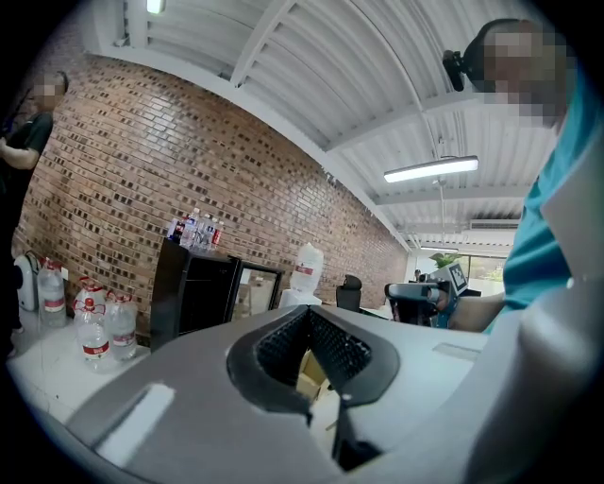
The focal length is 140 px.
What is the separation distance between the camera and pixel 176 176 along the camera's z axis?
99.4 centimetres

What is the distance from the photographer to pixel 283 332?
7.7 centimetres

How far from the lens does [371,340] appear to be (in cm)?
5.7

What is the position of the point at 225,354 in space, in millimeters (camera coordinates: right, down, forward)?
(-34, 50, 46)

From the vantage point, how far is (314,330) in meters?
0.10

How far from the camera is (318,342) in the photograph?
0.09m

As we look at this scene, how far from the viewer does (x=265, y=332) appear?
0.07 m

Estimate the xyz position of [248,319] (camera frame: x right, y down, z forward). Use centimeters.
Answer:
(-3.6, 5.2, 8.1)

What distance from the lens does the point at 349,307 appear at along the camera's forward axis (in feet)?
4.93

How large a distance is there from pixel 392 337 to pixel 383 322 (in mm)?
16

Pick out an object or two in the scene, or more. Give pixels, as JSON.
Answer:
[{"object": "fridge", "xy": [193, 293]}]

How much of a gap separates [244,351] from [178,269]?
3.453 ft

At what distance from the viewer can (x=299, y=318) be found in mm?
95
